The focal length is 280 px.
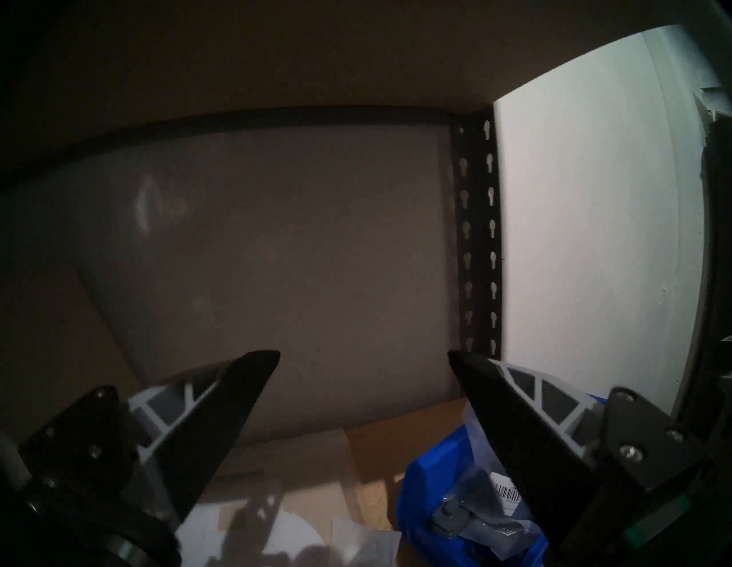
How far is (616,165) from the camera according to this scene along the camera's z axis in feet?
1.361

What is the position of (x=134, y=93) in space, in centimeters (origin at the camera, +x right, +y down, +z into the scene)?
(-16.6, -13.6, 15.9)

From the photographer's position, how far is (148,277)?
26.2 cm

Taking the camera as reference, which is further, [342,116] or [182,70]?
[342,116]

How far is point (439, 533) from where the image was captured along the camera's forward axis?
0.183 metres

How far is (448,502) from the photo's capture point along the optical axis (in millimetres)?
201

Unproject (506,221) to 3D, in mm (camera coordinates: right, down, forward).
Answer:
(197, -84, 371)

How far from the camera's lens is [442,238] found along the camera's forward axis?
0.346 m

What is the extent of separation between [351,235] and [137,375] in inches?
11.40

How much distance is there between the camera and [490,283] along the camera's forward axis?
338mm

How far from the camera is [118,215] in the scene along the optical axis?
0.793 ft

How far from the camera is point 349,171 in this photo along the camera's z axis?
0.298 meters

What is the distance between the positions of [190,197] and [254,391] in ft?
0.810

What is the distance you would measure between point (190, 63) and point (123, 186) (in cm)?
16.5

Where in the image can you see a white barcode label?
(509,493)

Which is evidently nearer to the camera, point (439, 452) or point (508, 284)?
point (439, 452)

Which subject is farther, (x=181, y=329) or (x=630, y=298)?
(x=630, y=298)

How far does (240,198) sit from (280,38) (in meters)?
0.163
